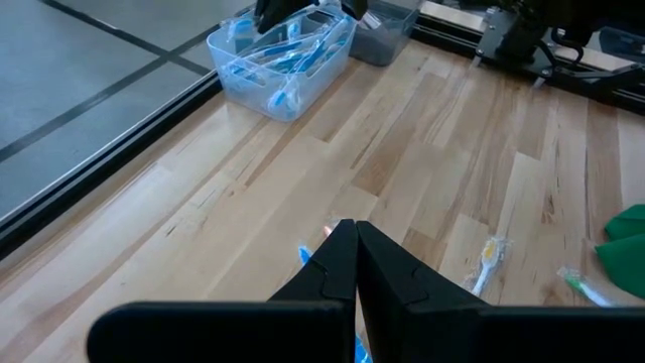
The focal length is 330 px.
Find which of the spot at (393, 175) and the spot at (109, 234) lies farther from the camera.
Of the spot at (393, 175) and the spot at (109, 234), the camera is farther from the spot at (393, 175).

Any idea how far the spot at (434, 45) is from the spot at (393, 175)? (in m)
In the real scene, the spot at (434, 45) and the spot at (393, 175) are separated by 0.343m, point to point.

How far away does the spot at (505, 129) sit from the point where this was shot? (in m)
In camera coordinates, the spot at (505, 129) has a depth of 0.470m.

